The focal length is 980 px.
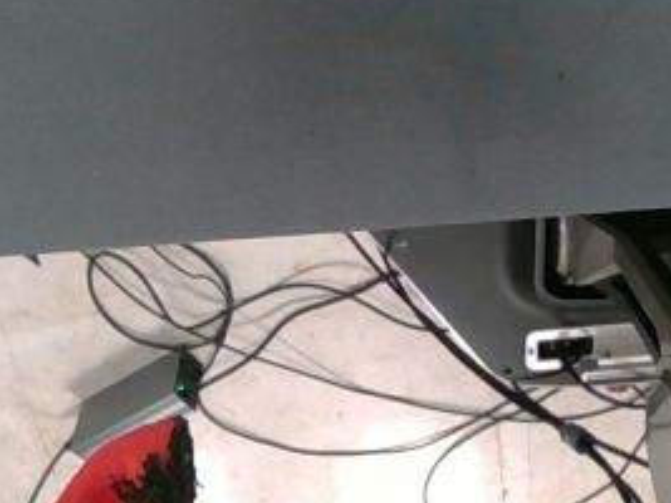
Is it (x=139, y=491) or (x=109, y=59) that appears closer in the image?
(x=139, y=491)

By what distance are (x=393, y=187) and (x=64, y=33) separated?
8.7 centimetres

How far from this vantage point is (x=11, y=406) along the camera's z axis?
1.558m

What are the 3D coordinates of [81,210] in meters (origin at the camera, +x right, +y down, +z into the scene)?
(-0.064, -0.011, 0.250)

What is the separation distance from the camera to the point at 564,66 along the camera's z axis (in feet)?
0.749

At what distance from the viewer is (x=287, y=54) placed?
226 millimetres

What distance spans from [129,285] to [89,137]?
1.195 m

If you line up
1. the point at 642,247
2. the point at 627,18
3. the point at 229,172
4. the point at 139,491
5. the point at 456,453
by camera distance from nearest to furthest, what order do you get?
the point at 139,491 < the point at 627,18 < the point at 229,172 < the point at 642,247 < the point at 456,453

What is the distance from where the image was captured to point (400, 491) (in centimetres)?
169.2

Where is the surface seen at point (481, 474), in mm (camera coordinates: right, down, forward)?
(250, 380, 1671)

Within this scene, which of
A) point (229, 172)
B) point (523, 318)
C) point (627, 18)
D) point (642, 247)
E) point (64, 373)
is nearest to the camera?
point (627, 18)

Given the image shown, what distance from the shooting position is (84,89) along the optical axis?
23.1cm

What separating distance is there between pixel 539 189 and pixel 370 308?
118.8cm

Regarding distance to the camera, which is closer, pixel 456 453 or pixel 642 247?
pixel 642 247

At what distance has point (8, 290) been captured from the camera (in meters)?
1.414

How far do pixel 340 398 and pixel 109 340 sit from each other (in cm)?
36.7

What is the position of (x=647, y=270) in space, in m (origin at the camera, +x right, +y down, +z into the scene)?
(0.237, 0.014, 0.735)

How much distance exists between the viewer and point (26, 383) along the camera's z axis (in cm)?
152.7

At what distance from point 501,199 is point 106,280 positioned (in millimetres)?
1208

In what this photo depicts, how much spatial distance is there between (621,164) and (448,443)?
142.1 centimetres

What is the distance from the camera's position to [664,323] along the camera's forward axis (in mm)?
674

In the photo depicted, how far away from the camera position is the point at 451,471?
1665mm
